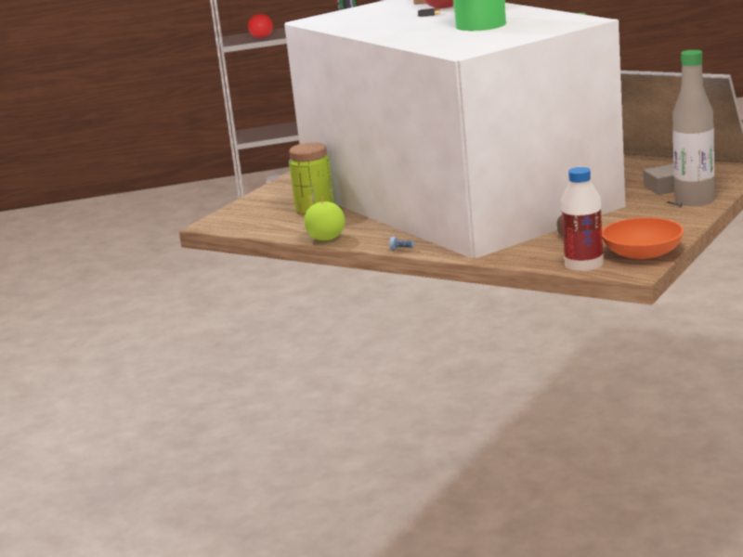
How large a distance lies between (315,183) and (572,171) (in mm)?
501

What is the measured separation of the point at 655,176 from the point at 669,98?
148 millimetres

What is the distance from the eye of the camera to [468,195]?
2.002 metres

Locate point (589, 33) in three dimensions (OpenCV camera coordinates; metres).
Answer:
(0.316, -0.355, 2.044)

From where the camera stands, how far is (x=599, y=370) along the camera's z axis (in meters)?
3.098

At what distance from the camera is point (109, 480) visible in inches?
112.63

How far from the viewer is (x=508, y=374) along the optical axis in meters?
3.127

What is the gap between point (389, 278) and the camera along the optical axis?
3.745 metres

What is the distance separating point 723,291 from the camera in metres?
3.432

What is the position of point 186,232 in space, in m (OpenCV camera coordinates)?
(-0.300, -0.074, 2.280)

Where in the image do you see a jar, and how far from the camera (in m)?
(310, 175), 2.258 m

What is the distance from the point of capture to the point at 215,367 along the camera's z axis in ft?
10.910

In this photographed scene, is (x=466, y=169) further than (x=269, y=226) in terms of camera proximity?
No

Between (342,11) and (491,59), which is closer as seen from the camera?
(491,59)

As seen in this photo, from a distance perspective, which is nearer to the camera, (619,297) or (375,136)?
(619,297)

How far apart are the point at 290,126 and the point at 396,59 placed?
6.929ft

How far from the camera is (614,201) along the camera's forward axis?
2158 millimetres

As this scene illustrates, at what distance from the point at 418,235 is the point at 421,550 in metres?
0.657
